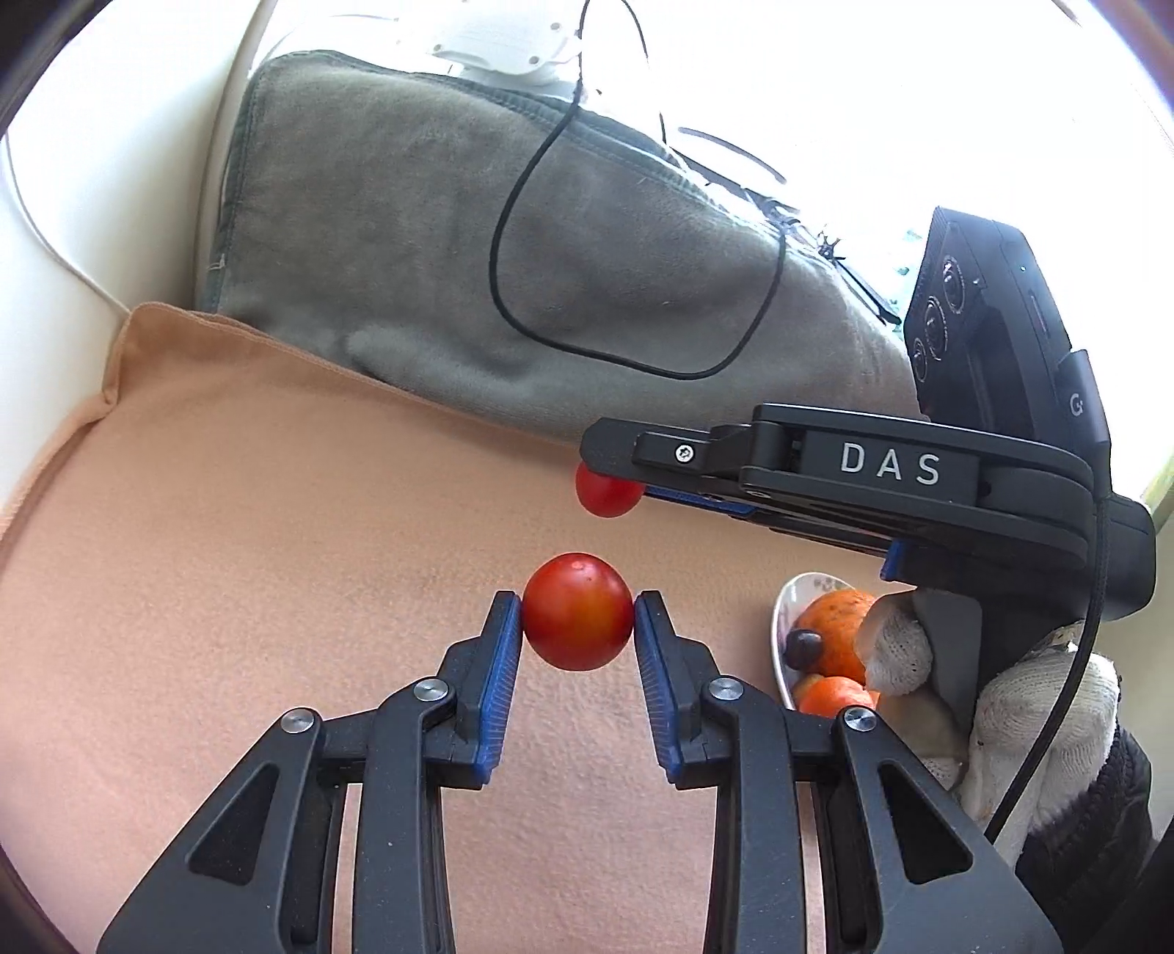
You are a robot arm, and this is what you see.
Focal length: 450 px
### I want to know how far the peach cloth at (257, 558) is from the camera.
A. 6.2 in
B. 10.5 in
A

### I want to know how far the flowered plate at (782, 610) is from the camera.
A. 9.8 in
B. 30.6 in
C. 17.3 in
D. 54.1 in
A

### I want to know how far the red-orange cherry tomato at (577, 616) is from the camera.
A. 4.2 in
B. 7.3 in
A

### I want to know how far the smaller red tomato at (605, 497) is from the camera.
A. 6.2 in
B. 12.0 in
A

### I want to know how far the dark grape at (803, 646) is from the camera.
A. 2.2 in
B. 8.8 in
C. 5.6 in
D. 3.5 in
B

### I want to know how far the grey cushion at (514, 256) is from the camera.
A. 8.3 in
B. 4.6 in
A

